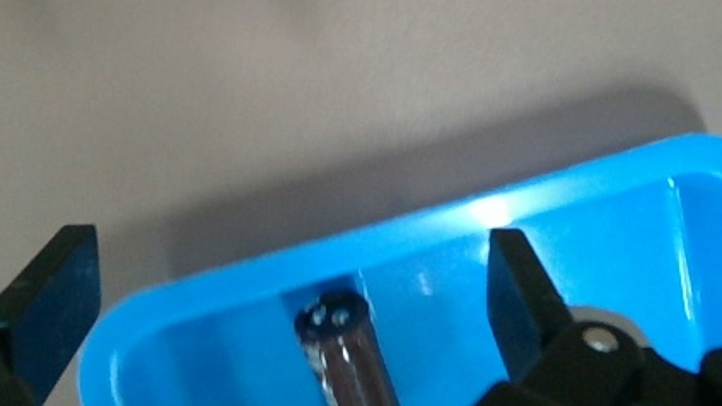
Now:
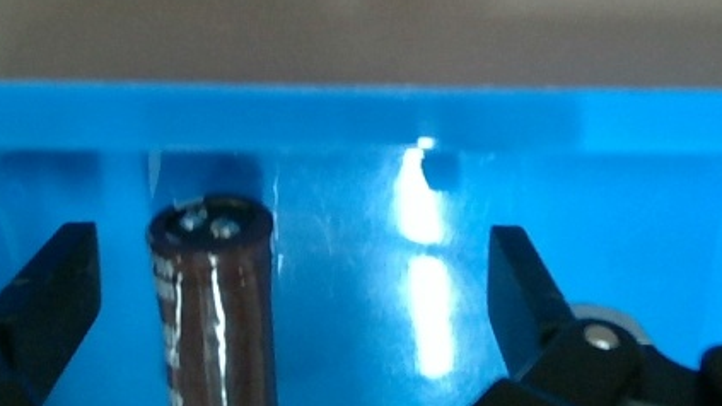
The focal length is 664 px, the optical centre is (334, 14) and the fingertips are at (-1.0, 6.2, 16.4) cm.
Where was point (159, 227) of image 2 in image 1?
[301, 327]
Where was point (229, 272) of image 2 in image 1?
[351, 344]
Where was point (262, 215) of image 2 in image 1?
[359, 301]
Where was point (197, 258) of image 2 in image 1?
[329, 341]
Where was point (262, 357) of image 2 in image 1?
[384, 386]
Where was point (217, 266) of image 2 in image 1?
[343, 343]
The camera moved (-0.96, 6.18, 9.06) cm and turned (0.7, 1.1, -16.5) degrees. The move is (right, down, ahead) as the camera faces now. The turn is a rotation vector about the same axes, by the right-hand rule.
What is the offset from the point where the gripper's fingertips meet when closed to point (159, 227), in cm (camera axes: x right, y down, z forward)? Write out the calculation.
In image 1: (301, 327)
Lens distortion: small
Corrected for the turn = (301, 327) rotated by (-0.7, -1.1, 16.5) degrees = (199, 313)
Parallax in y = 313 - 227 = 86 px
Pixels from centre = 313 - 14 = 299 px
Depth = (focal length × move down - pixels from centre × move ahead) / parallax = (664 × 6.18 - 299 × 9.06) / 86 = (4103.52 - 2708.94) / 86 = 1394.58 / 86 = 16.2 cm
Right of the camera = (x - centre x) × depth / focal length = (159 - 334) × 16.2 / 664 = -4.3 cm
Down from the camera = (y - centre y) × depth / focal length = (227 - 14) × 16.2 / 664 = 5.2 cm
Offset = (right, down, depth) - fingertips = (-4.3, 5.2, 16.2) - (-1.0, 6.2, 16.4) = (-3.3, -1.0, -0.2) cm
If I closed now, would that point be between the fingertips? maybe
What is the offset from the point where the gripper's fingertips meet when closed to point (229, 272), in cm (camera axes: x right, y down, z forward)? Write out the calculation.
In image 1: (351, 344)
Lens distortion: small
Corrected for the turn = (351, 344) rotated by (-0.7, -1.1, 16.5) degrees = (242, 344)
Parallax in y = 344 - 272 = 72 px
Pixels from centre = 344 - 14 = 330 px
Depth = (focal length × move down - pixels from centre × move ahead) / parallax = (664 × 6.18 - 330 × 9.06) / 72 = (4103.52 - 2989.8) / 72 = 1113.72 / 72 = 15.5 cm
Right of the camera = (x - centre x) × depth / focal length = (229 - 334) × 15.5 / 664 = -2.5 cm
Down from the camera = (y - centre y) × depth / focal length = (272 - 14) × 15.5 / 664 = 6.0 cm
Offset = (right, down, depth) - fingertips = (-2.5, 6.0, 15.5) - (-1.0, 6.2, 16.4) = (-1.5, -0.2, -0.9) cm
If I closed now, would that point be between the fingertips? yes
